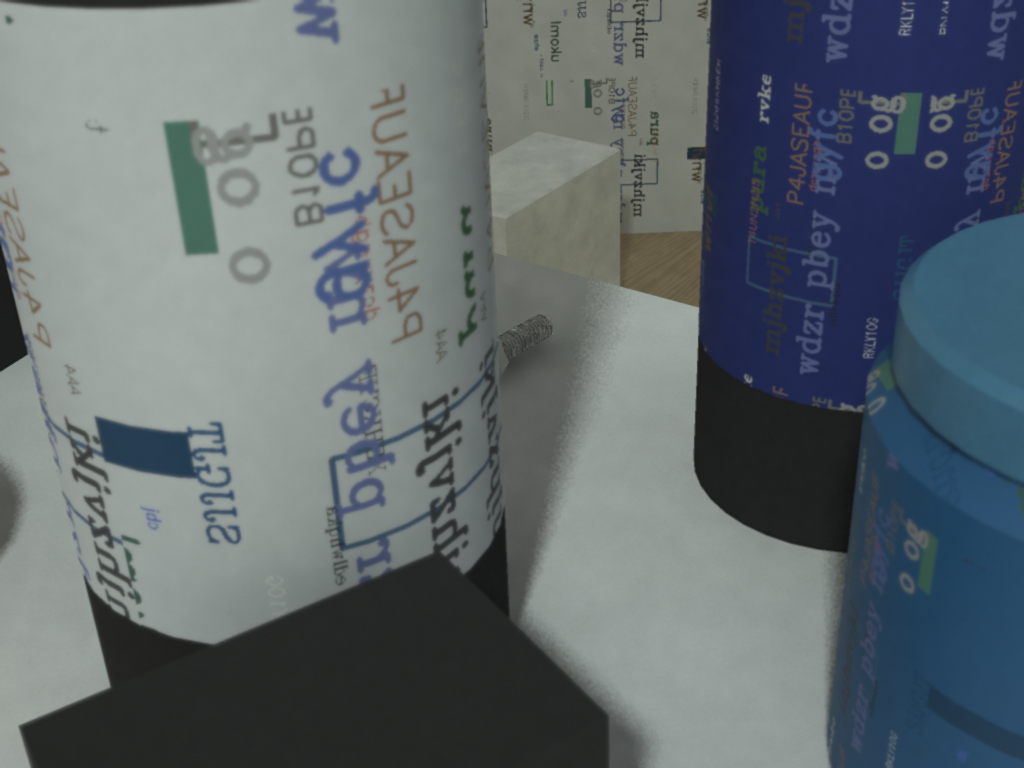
[request] Check if point x=543, y=84 is closer to camera than point x=143, y=592. Answer yes or no.
[reply] no
[request] How much larger is the depth of point x=445, y=341 than that of point x=305, y=130 in cm? Digits only.
[reply] 3.4
[request] How far does the camera sit from point x=691, y=90 in cm? Digits only.
[reply] 260.5
[request] please estimate depth for point x=1016, y=310
Measure in cm. Digits only.
[reply] 21.1
[request] Work out how far point x=445, y=341 is from point x=1016, y=310. Measure in cm. Digits only.
[reply] 9.3
